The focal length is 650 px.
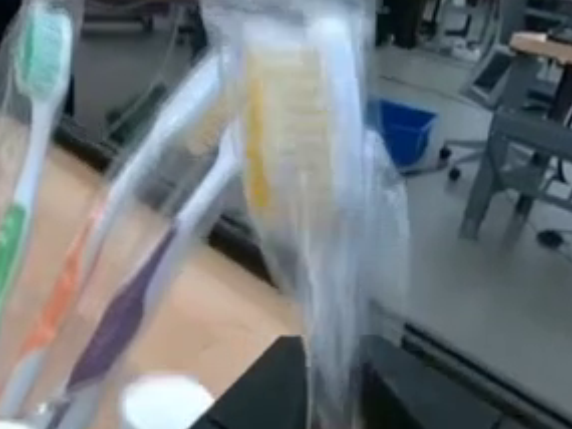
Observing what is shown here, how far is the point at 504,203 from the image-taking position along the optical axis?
3.119 m

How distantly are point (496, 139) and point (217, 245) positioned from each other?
7.750 feet

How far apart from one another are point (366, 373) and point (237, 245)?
0.323 meters

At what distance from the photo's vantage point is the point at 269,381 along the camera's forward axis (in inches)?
3.32

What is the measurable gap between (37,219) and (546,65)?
2.818 meters

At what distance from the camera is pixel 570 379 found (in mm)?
1858

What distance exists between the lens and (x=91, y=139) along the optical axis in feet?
1.763

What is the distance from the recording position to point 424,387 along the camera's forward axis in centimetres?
8.3

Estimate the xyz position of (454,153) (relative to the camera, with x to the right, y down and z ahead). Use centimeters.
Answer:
(92.6, -33.3, 364.5)

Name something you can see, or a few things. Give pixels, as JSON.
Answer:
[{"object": "wrapped toothbrush", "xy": [298, 169]}]

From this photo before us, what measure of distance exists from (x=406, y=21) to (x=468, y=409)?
5.190 meters

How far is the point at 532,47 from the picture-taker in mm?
2337

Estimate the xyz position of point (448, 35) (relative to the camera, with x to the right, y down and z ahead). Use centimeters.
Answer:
(126.5, -139.6, 520.2)

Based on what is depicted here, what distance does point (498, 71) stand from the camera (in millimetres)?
3194

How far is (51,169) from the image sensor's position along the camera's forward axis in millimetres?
506
